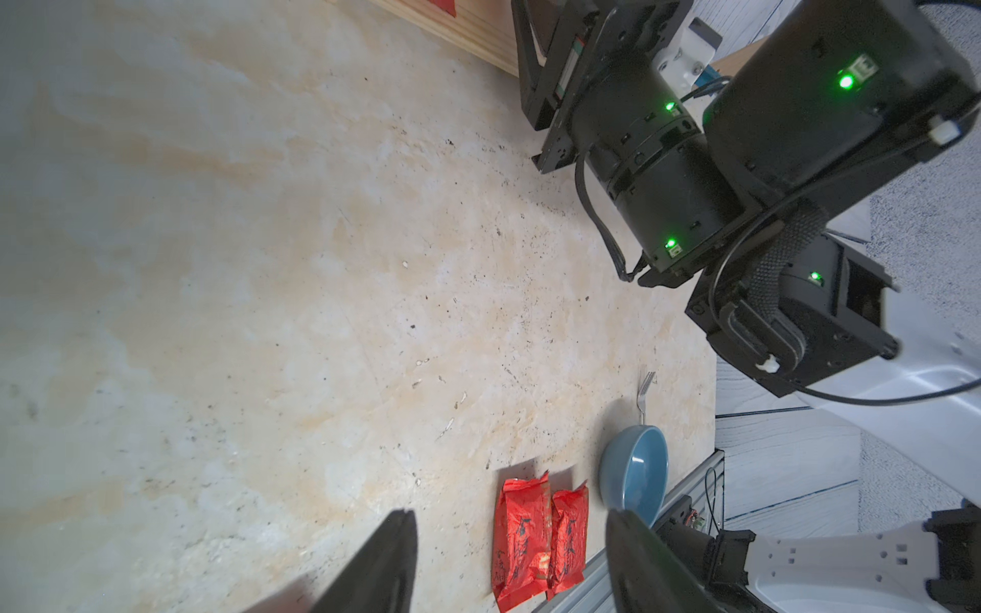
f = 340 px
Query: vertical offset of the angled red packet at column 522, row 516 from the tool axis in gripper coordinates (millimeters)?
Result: Down by 175 mm.
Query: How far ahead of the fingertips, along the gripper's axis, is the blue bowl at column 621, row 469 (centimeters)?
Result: 20.3 cm.
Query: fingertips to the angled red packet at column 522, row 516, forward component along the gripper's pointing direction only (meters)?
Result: 0.127 m.
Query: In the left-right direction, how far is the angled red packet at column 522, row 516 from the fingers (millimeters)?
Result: Right by 17 mm.
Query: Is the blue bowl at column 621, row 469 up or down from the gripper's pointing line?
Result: Down.
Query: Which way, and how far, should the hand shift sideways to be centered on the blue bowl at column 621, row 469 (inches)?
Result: Right by 5.1 in.
